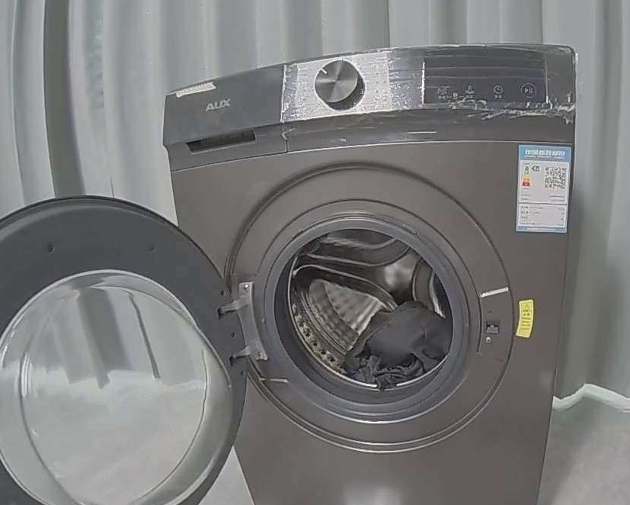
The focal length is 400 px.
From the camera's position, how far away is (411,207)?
0.528 meters

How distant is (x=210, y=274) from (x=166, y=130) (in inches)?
9.45

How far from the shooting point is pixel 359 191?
21.75 inches

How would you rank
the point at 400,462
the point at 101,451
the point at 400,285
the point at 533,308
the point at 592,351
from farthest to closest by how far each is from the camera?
1. the point at 101,451
2. the point at 592,351
3. the point at 400,285
4. the point at 400,462
5. the point at 533,308

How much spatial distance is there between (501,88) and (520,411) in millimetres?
458

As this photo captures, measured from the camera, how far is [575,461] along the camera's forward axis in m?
0.730

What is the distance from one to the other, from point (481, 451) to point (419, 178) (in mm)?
438

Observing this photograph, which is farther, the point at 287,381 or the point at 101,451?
the point at 101,451

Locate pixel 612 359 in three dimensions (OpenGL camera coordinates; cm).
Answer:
(89.1, -29.5, -93.9)

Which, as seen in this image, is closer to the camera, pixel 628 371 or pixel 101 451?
pixel 628 371

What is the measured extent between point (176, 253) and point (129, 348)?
1.218 metres

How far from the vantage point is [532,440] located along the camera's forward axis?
50.5 cm

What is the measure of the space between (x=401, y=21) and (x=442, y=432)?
1025mm

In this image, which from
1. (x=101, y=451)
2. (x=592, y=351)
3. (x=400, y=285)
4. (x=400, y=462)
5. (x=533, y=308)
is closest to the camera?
(x=533, y=308)

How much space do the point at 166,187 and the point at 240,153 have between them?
839mm

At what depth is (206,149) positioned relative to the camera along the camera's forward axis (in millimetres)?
627

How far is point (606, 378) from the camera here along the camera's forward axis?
3.133ft

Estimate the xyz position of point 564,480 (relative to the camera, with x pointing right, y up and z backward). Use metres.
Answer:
(0.554, -0.513, -0.677)

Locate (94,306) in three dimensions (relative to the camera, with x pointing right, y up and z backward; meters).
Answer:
(-0.849, -0.166, -1.503)

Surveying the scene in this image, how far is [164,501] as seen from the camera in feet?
1.699

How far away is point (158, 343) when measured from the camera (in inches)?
58.66

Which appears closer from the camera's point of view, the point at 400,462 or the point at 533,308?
the point at 533,308

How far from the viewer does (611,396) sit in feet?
3.056
